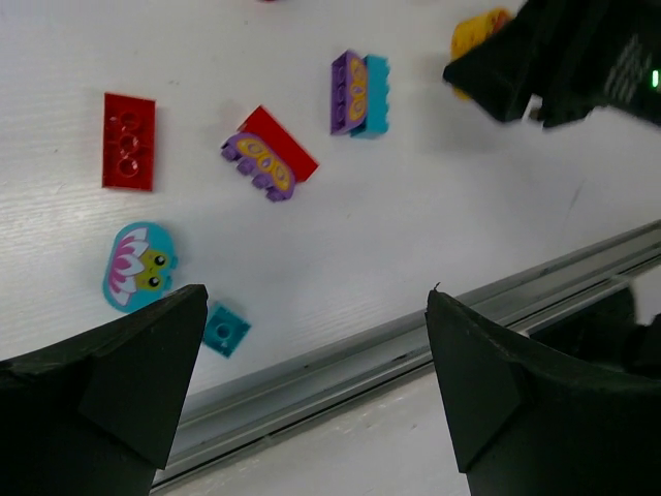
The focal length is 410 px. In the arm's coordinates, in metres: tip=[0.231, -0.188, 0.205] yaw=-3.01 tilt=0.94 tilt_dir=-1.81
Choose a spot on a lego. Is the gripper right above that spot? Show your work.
Lego: at (129, 119)
Spot straight below the gripper: (217, 265)
Gap right in the picture ≈ -0.062 m
Gap up in the picture ≈ 0.102 m
Picture right, in the arm's axes = (cos(yaw), sin(yaw)) = (cos(-3.01), sin(-3.01)) = (-0.991, -0.131)
Picture up, in the arm's axes = (-sin(yaw), cos(yaw)) = (0.131, -0.991)
Move = gap right × picture right + gap up × picture up = -0.062 × (-0.991, -0.131) + 0.102 × (0.131, -0.991) = (0.075, -0.093) m
Goal = tip + move = (0.231, -0.188) + (0.075, -0.093) = (0.306, -0.281) m
Length of the move = √(0.075² + (-0.093)²) = 0.119 m
Lined up (within 0.02 m)? 0.119 ≥ 0.02, so no
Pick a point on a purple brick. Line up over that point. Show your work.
Purple brick: at (347, 69)
Spot straight below the gripper: (217, 265)
Gap right in the picture ≈ 0.097 m
Gap up in the picture ≈ 0.158 m
Picture right, in the arm's axes = (cos(yaw), sin(yaw)) = (cos(-3.01), sin(-3.01)) = (-0.991, -0.131)
Picture up, in the arm's axes = (-sin(yaw), cos(yaw)) = (0.131, -0.991)
Move = gap right × picture right + gap up × picture up = 0.097 × (-0.991, -0.131) + 0.158 × (0.131, -0.991) = (-0.075, -0.169) m
Goal = tip + move = (0.231, -0.188) + (-0.075, -0.169) = (0.156, -0.357) m
Length of the move = √((-0.075)² + (-0.169)²) = 0.185 m
Lined up to begin with (within 0.02 m)? 0.185 ≥ 0.02, so no
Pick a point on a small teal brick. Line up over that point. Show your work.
Small teal brick: at (375, 126)
Spot straight below the gripper: (217, 265)
Gap right in the picture ≈ 0.123 m
Gap up in the picture ≈ 0.115 m
Picture right, in the arm's axes = (cos(yaw), sin(yaw)) = (cos(-3.01), sin(-3.01)) = (-0.991, -0.131)
Picture up, in the arm's axes = (-sin(yaw), cos(yaw)) = (0.131, -0.991)
Move = gap right × picture right + gap up × picture up = 0.123 × (-0.991, -0.131) + 0.115 × (0.131, -0.991) = (-0.107, -0.130) m
Goal = tip + move = (0.231, -0.188) + (-0.107, -0.130) = (0.124, -0.318) m
Length of the move = √((-0.107)² + (-0.130)²) = 0.168 m
Lined up to begin with (within 0.02 m)? 0.168 ≥ 0.02, so no
